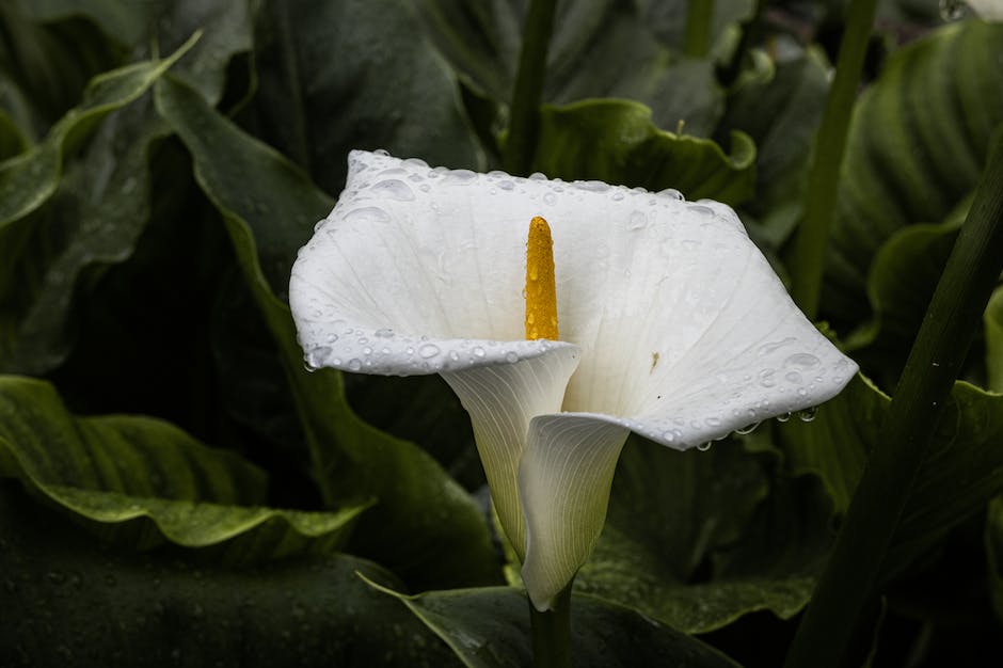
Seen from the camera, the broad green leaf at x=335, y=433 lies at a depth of 467mm.
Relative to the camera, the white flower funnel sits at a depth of 353mm.
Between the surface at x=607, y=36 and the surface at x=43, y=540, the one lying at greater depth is the surface at x=607, y=36.
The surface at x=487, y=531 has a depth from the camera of 462mm.
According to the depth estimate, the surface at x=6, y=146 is 579mm from the camera.
